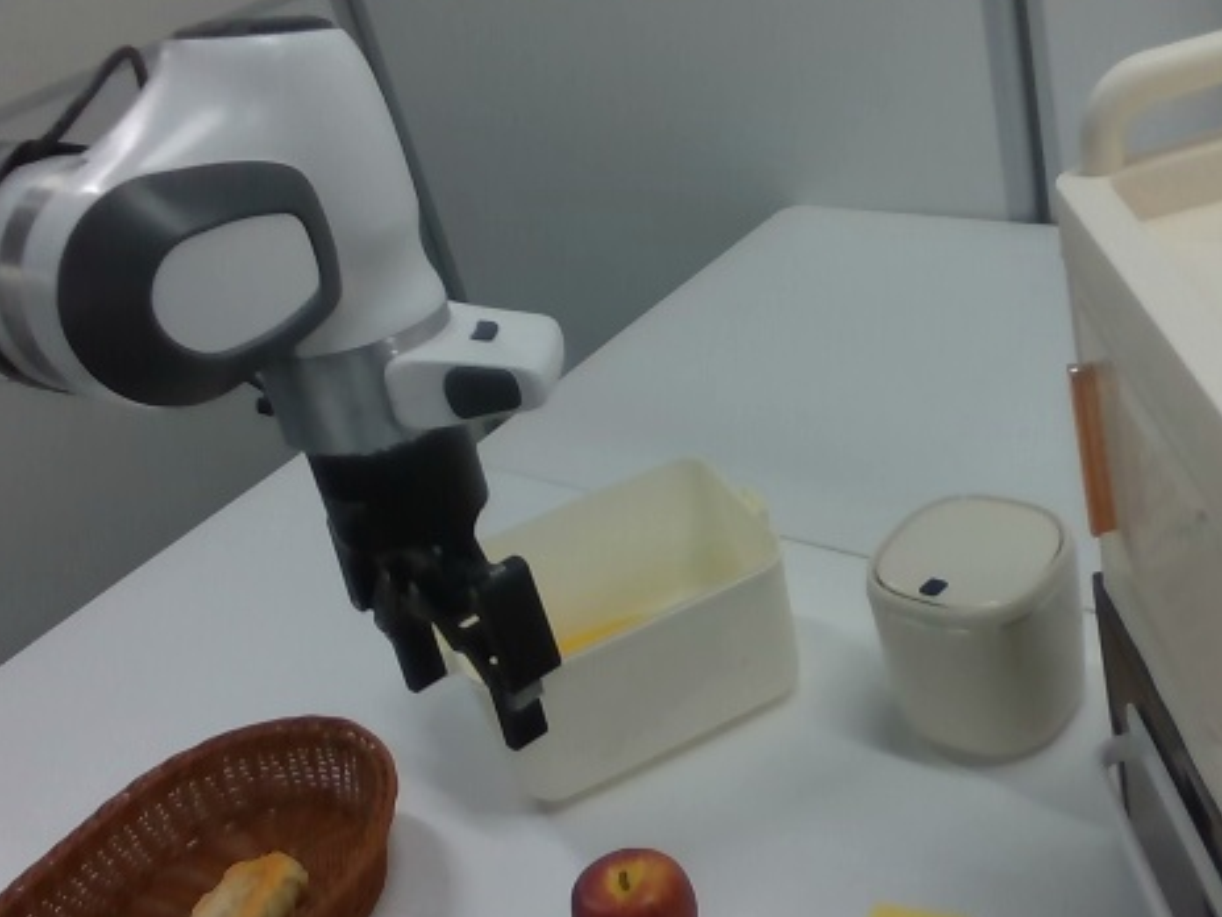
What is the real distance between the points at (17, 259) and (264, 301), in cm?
9.1
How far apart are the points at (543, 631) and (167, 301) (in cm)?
23.3
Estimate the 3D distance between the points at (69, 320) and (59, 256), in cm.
2.3
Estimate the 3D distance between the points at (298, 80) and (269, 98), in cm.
1.4
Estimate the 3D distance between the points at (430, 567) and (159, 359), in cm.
18.7
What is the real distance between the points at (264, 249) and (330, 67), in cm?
8.5
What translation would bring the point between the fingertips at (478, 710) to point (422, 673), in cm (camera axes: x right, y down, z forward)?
-3.3, -1.6, 2.5
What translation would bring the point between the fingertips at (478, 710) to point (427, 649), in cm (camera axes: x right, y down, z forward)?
-3.0, -2.9, 2.4
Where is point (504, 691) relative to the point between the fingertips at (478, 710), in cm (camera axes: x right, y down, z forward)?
2.1, -1.6, -5.5
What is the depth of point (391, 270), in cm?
67.9
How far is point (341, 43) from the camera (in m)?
0.65
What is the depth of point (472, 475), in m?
0.74
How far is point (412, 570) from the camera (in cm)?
76.4
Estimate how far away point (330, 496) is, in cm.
72.7
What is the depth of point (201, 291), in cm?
59.8
